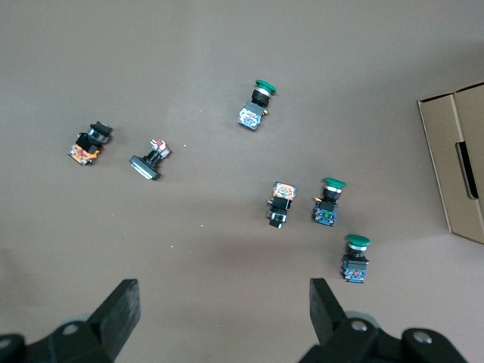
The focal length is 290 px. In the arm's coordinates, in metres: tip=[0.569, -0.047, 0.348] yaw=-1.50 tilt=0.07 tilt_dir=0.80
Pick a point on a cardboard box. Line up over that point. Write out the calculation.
Cardboard box: at (452, 116)
Spot straight below the gripper: (245, 204)
Gap right in the image ≈ 0.306 m
Gap up in the image ≈ 0.134 m
Image right, in the arm's axes = (cos(yaw), sin(yaw)) = (cos(-1.50), sin(-1.50)) = (0.071, -0.997)
Image up, in the arm's axes = (-sin(yaw), cos(yaw)) = (0.997, 0.071)
Move = gap right × image right + gap up × image up = 0.306 × (0.071, -0.997) + 0.134 × (0.997, 0.071) = (0.155, -0.296) m
Goal = tip + move = (0.569, -0.047) + (0.155, -0.296) = (0.724, -0.343) m
Length of the move = √(0.155² + (-0.296)²) = 0.334 m
Lined up to begin with (within 0.02 m)? 0.334 ≥ 0.02, so no
